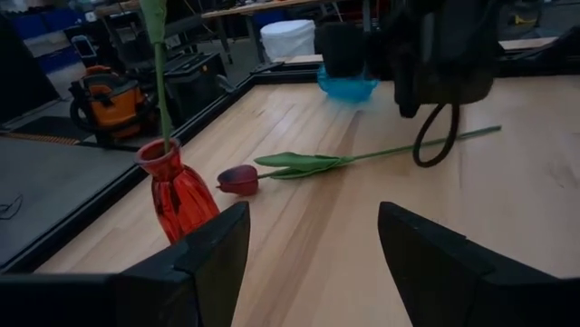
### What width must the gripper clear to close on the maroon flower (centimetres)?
4.3 centimetres

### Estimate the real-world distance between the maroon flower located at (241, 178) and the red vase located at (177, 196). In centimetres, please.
8.9 centimetres

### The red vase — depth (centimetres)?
24.1 centimetres

